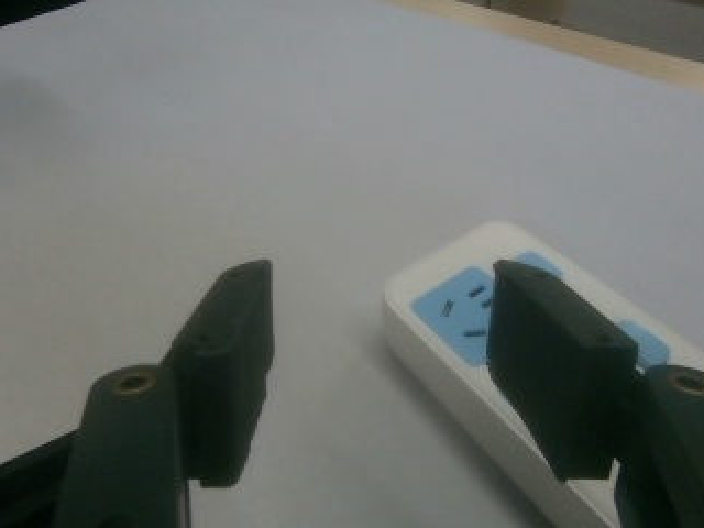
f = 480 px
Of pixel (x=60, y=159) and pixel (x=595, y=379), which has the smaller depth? The nearer one is pixel (x=595, y=379).
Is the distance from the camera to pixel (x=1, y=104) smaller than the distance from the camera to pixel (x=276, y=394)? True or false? False
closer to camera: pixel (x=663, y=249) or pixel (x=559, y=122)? Pixel (x=663, y=249), by the look of it.
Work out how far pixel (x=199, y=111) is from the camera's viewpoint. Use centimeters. Its depth is about 32.8 cm.
